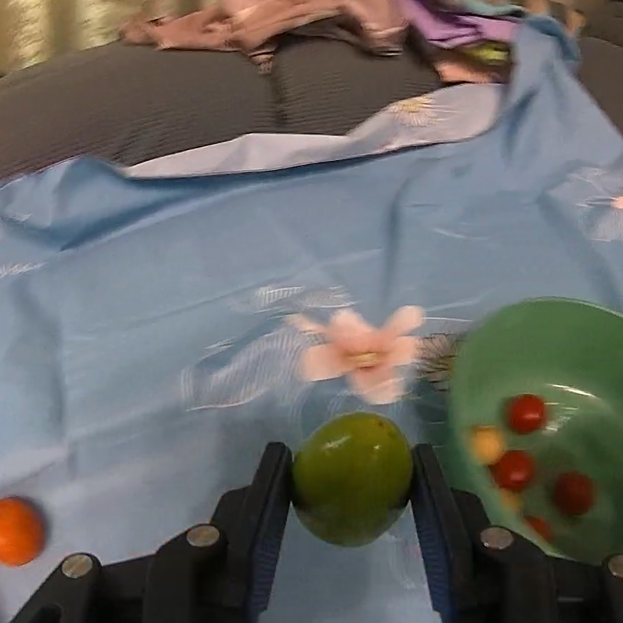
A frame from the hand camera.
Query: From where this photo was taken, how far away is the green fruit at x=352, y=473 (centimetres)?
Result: The camera is separated from the green fruit at x=352, y=473 by 10.1 centimetres.
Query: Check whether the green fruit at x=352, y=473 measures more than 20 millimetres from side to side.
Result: yes
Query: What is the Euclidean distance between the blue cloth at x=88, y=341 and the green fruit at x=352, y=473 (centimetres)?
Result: The blue cloth at x=88, y=341 and the green fruit at x=352, y=473 are 29.2 centimetres apart.
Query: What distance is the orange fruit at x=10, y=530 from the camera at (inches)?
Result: From where the picture was taken, the orange fruit at x=10, y=530 is about 6.6 inches away.
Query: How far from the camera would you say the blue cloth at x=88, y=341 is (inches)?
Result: The z-distance from the camera to the blue cloth at x=88, y=341 is 11.7 inches.
